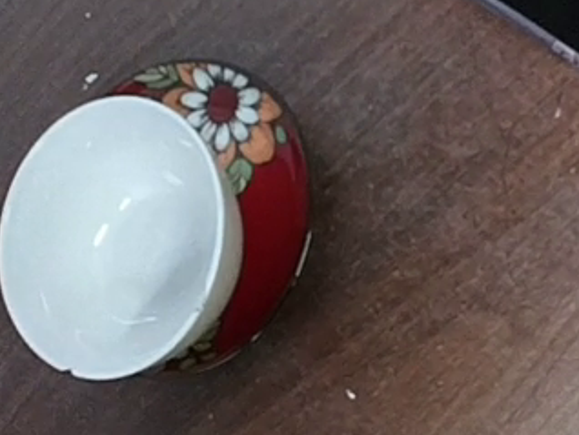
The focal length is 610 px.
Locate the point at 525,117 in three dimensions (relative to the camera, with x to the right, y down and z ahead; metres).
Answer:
(0.108, -0.047, 0.266)

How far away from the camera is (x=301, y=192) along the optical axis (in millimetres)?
273

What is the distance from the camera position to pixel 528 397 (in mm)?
242

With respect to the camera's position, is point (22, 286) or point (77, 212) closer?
point (22, 286)

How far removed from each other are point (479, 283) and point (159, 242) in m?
0.150

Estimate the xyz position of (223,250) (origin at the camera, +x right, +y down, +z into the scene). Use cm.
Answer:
(-2.5, 1.2, 22.7)

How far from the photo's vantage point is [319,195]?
11.50 inches

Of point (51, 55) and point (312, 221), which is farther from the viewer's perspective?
point (51, 55)

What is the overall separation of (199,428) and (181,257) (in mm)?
84

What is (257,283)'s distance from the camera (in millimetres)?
269

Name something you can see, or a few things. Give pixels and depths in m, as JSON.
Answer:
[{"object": "red flowered bowl", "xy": [277, 215], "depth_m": 0.280}]

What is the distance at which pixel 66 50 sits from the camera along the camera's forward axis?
1.215 ft

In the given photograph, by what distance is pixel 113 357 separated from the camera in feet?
0.786

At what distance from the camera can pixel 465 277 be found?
0.858 ft

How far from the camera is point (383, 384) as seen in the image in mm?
264

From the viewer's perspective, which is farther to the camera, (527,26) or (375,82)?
(375,82)

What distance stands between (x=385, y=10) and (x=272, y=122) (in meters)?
0.084

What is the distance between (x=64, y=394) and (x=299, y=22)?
239 mm
